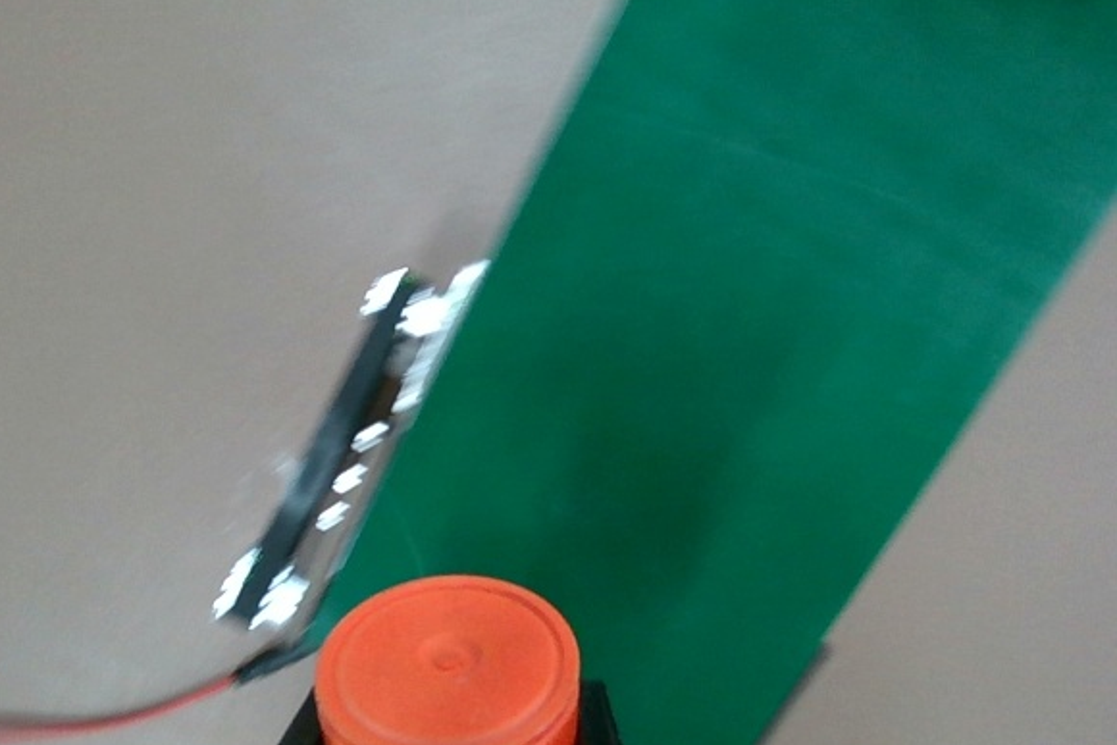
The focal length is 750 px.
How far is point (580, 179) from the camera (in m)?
0.202
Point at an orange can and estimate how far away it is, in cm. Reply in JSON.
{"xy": [447, 676], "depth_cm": 12.3}
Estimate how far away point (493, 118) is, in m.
0.263
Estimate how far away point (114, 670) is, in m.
0.314
